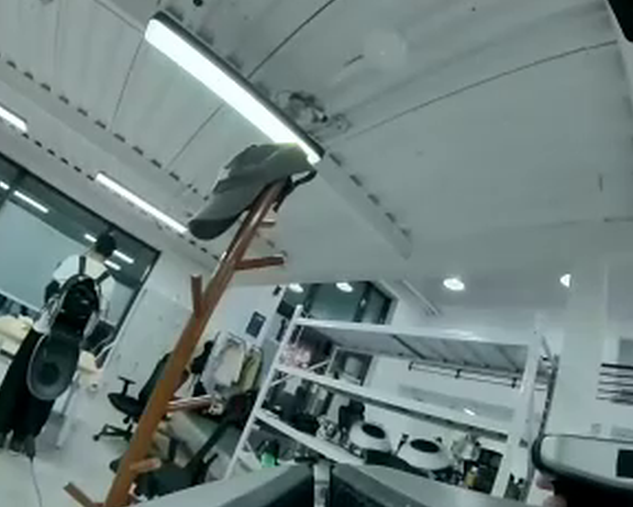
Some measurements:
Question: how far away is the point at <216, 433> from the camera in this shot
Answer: 187 cm

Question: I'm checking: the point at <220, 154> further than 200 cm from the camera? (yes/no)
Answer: yes

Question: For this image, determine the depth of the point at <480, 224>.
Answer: 247 cm

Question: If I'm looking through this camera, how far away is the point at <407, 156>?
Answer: 220 cm

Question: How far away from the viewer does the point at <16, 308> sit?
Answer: 394 cm

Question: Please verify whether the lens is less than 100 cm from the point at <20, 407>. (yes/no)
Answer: no

